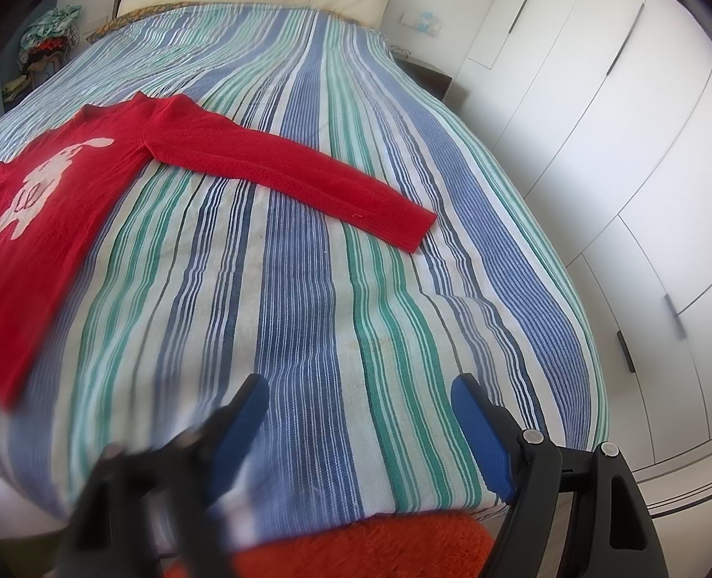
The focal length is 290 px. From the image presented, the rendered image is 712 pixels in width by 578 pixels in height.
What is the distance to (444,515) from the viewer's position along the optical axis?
10.4cm

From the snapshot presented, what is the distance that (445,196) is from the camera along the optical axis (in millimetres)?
320

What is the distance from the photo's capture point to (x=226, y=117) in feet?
1.132

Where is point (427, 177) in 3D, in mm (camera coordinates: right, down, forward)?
(87, -137, 332)

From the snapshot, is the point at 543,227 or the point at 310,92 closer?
the point at 310,92

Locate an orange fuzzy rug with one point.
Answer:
(354, 553)

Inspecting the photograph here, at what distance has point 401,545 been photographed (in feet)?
0.292

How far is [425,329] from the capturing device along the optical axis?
0.644 feet

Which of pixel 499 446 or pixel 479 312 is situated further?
pixel 479 312

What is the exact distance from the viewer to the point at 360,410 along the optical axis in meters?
0.147

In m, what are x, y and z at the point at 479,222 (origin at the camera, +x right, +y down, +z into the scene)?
(0.138, -0.076, 0.300)

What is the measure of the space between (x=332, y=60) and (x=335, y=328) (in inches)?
35.98

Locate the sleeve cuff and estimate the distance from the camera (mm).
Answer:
[415, 225], 277 mm

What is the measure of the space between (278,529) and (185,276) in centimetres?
18.1

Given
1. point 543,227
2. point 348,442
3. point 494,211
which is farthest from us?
point 543,227

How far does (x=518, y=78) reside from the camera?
105.0 centimetres

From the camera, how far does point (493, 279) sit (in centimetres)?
25.2

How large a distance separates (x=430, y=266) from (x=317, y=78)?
539 millimetres

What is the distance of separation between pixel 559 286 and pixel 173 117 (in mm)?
519
